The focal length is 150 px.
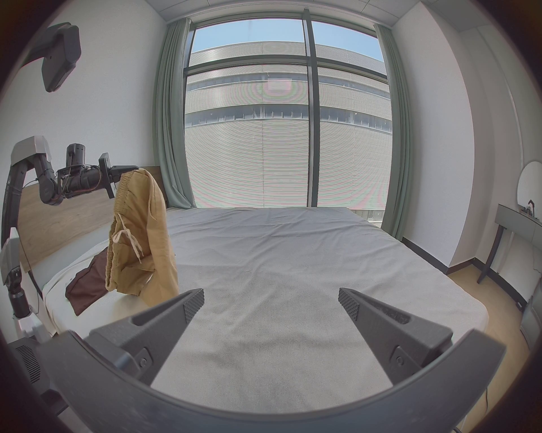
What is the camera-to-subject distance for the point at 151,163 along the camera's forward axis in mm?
1252

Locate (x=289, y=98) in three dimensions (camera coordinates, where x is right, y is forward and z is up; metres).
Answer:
(0.196, 1.277, 1.248)

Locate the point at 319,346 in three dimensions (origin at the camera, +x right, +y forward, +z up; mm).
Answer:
(111, 255, -294)

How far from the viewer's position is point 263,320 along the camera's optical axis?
0.34 meters

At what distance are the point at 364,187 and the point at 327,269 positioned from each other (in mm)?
1341

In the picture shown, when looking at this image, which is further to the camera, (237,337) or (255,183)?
(255,183)

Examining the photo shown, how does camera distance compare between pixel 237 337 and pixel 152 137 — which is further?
pixel 152 137

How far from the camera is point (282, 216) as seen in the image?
117.8 centimetres

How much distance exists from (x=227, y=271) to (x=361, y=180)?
1.58m

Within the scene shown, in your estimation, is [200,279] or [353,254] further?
[353,254]

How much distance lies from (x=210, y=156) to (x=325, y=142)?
3.923 ft

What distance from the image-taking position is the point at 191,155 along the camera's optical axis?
1.39m

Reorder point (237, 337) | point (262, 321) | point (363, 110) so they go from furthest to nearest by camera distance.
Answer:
point (363, 110)
point (262, 321)
point (237, 337)

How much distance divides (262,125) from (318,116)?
564mm

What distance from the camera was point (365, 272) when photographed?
483 millimetres

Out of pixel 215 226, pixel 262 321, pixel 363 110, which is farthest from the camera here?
pixel 363 110

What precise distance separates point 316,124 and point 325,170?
0.47 metres

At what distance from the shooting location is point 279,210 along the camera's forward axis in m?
1.36

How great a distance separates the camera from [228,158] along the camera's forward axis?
1.43 meters

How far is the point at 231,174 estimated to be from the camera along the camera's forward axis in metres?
1.48

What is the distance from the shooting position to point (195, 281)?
0.47m

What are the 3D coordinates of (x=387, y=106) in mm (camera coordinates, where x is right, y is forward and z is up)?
(1360, 1151, 1284)

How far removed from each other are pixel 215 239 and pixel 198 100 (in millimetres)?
1529
